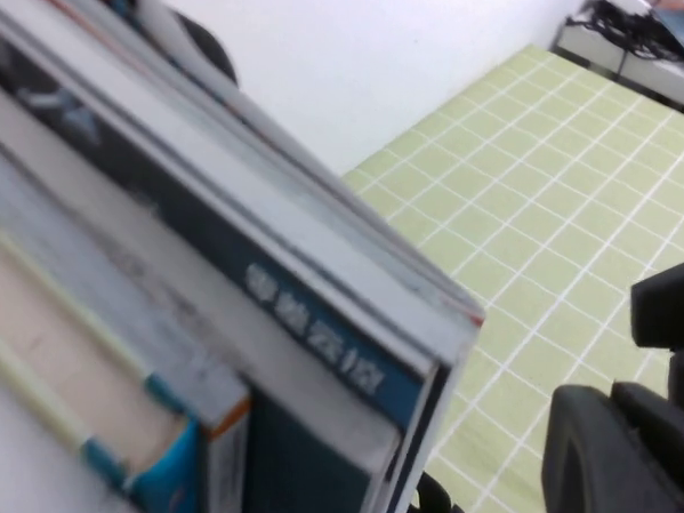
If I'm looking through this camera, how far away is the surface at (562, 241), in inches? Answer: 24.5
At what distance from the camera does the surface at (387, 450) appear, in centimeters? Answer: 15.8
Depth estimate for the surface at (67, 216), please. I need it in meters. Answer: 0.193
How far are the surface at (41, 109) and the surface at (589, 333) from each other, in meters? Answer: 0.456
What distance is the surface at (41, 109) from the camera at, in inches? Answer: 8.4
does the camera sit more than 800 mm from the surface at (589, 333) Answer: No
